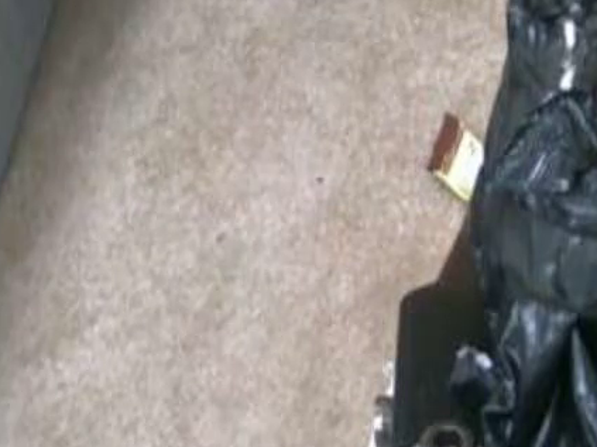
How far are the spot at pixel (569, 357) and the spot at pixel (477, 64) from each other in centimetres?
around 53.3 centimetres
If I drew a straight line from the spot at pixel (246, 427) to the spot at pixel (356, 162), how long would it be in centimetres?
around 19.3 centimetres
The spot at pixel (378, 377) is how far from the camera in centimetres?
around 49.6 centimetres
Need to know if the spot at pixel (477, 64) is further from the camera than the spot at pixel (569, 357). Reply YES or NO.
YES
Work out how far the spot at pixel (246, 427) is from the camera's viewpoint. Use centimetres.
around 50.8 centimetres
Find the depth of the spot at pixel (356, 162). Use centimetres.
around 59.4 centimetres
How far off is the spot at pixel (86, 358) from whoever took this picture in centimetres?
around 58.5 centimetres
